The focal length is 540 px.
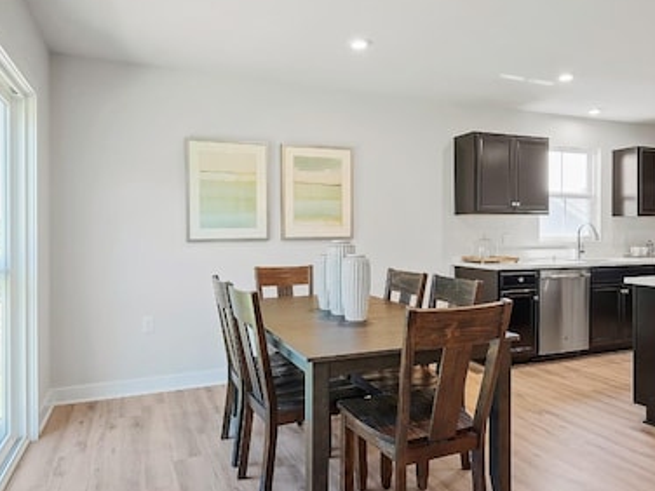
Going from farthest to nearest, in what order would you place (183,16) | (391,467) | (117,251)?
(117,251) → (183,16) → (391,467)

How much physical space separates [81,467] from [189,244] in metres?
1.83

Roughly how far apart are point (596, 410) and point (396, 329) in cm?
207

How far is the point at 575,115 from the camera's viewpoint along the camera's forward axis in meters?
5.75

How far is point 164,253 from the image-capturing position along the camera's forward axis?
4.21 m

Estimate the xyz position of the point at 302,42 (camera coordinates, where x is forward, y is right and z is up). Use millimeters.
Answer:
(3576, -163, 1352)

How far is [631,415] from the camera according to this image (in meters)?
3.48

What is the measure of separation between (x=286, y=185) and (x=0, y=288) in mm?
2242

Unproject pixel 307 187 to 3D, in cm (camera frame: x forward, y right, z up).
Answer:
(462, -16, 50)

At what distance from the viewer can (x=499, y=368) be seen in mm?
2103

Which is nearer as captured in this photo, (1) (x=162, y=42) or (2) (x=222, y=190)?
(1) (x=162, y=42)

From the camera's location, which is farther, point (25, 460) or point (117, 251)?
point (117, 251)

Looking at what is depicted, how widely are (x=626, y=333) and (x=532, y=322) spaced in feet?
3.91

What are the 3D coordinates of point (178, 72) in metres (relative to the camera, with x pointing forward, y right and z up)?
(4.21, -1.15, 1.34)

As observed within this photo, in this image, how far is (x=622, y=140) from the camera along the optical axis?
6052 mm

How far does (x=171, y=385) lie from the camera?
4224 millimetres

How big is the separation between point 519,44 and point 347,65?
1.25 meters

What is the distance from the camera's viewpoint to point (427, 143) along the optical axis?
513 centimetres

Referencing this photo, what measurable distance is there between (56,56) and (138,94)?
583mm

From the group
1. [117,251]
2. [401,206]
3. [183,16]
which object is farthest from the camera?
[401,206]

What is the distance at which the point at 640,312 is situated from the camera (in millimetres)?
3370

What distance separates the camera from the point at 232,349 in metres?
2.75

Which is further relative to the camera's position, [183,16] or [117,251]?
[117,251]
